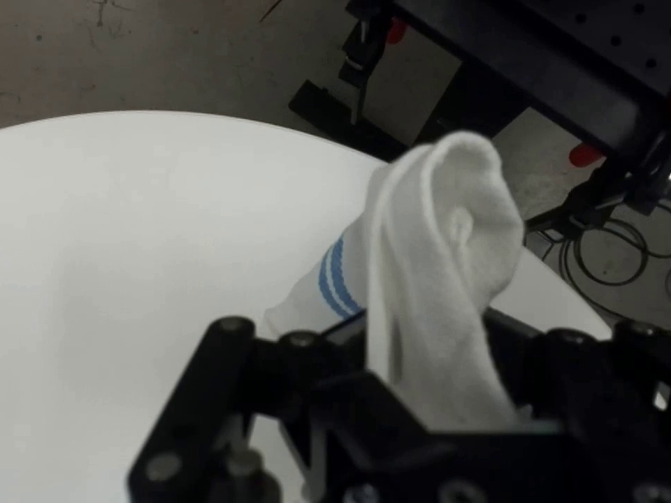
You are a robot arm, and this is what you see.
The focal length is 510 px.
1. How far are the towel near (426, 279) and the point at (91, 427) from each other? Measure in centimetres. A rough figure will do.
around 36 centimetres
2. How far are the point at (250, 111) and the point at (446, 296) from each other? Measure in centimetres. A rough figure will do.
around 116 centimetres
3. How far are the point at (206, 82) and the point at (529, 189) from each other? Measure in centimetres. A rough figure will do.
around 79 centimetres
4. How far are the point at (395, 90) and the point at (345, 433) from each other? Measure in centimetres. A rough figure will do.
around 118 centimetres
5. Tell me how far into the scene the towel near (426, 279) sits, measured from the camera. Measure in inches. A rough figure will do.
around 5 inches
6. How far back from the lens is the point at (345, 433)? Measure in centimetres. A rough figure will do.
around 9 centimetres
